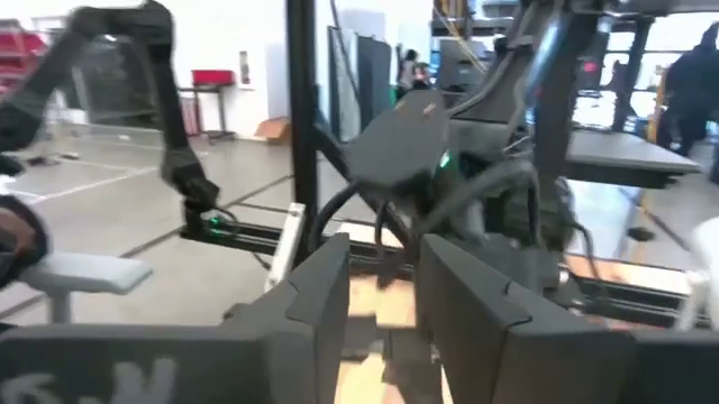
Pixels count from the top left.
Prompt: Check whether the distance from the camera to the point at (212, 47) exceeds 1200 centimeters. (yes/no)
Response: no

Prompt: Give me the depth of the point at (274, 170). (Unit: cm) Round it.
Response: 416 centimeters

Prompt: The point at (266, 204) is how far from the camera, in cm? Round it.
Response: 321 centimeters

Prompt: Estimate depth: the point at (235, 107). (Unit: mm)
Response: 5404 millimeters

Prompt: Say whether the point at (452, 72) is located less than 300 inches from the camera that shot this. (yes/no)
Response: yes

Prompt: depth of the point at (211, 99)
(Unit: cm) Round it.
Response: 541 centimeters

